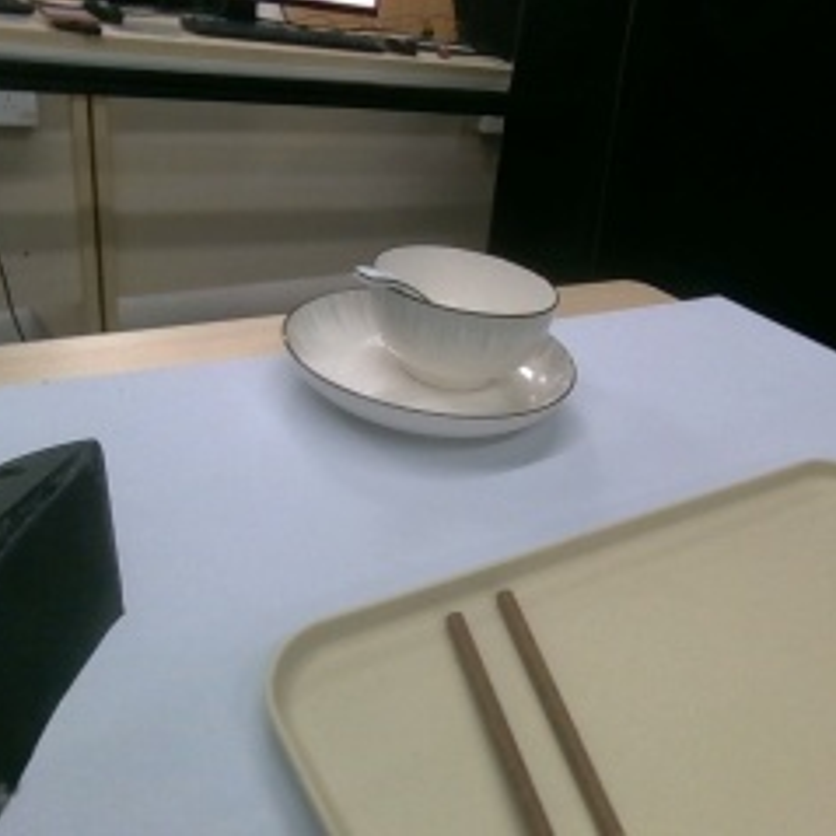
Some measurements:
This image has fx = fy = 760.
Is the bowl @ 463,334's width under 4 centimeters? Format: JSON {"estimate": false}
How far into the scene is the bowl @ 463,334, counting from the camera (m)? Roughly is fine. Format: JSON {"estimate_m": 0.42}
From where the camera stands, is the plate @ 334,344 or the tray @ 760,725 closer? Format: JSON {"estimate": "tray"}
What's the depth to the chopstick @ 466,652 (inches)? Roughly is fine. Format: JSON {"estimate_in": 11}
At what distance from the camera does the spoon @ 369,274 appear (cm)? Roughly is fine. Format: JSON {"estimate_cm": 40}
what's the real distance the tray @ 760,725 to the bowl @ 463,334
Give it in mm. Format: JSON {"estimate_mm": 235}
